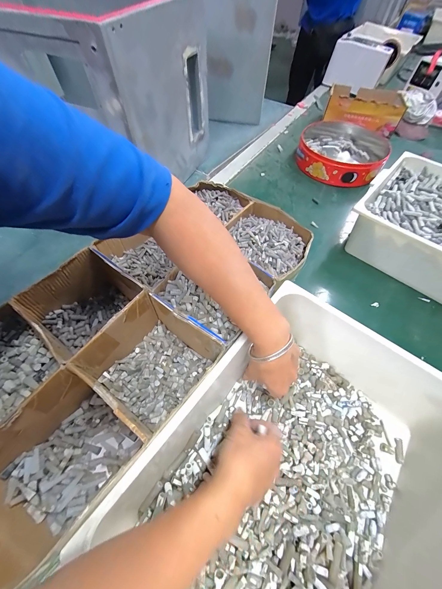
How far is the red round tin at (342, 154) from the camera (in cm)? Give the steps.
Opposite edges: (294, 152), (391, 152)
Actual span: about 29.2 cm
Span in pixels = 391 - 294 = 97 px
Focal length: about 240 px
Depth = focal length * actual span / span in pixels = 240 * 29.2 / 97 = 72.2 cm
